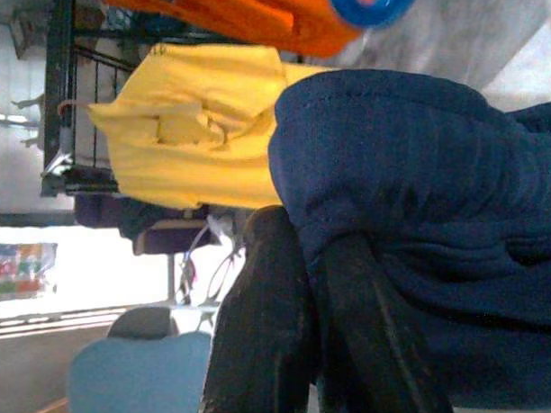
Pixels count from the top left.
Query: How far does the point at (179, 327) lie from the point of view of this shot?
Result: around 1035 mm
Query: Range to the point at (305, 194)?
Result: around 76 mm
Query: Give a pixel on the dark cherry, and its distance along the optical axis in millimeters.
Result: not visible
Query: Point to the navy cloth.
Result: (436, 217)
